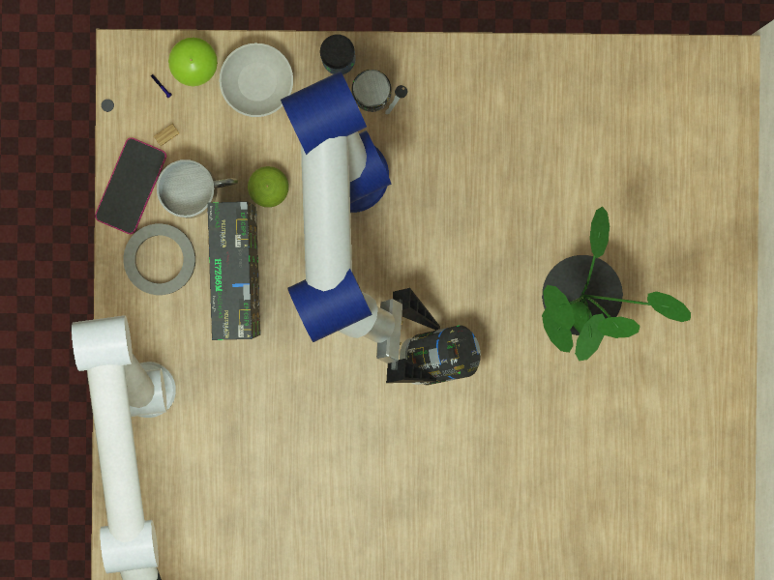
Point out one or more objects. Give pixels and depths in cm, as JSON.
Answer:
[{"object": "jar", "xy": [372, 90], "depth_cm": 416.9}, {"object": "can", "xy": [338, 54], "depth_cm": 413.7}]

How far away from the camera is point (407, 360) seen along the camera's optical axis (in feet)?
13.698

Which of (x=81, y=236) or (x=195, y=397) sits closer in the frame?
(x=195, y=397)

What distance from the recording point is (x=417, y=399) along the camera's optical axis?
4.273m

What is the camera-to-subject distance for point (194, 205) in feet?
14.002

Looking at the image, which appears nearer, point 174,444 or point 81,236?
point 174,444

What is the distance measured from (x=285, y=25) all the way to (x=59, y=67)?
436 millimetres

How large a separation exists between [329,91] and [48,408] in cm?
148.0

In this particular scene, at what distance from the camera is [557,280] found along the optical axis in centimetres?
416.0

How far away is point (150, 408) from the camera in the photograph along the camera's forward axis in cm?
408.9

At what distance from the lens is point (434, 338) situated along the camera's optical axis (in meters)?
4.152

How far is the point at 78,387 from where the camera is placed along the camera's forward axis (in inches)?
202.63

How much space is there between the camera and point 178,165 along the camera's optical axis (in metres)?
4.265

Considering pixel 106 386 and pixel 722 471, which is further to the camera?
pixel 722 471

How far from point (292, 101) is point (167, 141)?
442 mm

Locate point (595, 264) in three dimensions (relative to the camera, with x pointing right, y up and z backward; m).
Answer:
(0.319, 0.039, -4.160)

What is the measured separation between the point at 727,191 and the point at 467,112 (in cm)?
42.6

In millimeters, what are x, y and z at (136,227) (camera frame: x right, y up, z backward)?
(-393, 98, -4267)
